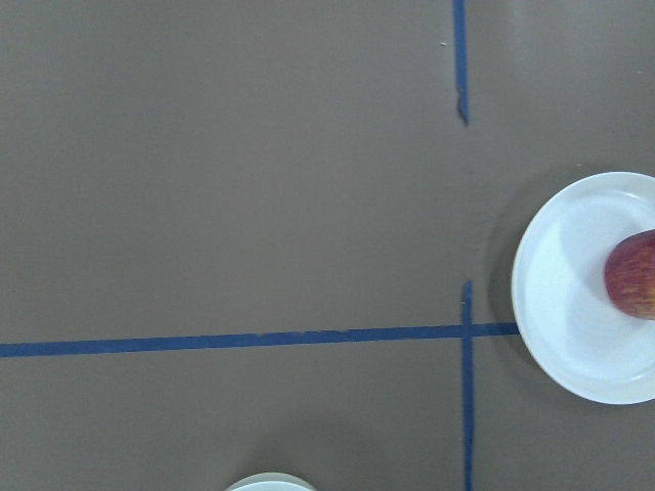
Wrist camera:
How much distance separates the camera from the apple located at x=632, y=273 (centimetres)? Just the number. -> 34.7
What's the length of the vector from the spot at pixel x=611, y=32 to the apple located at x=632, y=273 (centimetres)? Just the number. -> 19.0
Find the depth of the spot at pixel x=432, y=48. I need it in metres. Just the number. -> 0.363
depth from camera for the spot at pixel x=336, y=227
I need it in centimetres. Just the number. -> 35.6
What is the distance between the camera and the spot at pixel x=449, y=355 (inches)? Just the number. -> 14.2
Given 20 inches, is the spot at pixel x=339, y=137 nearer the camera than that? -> Yes.
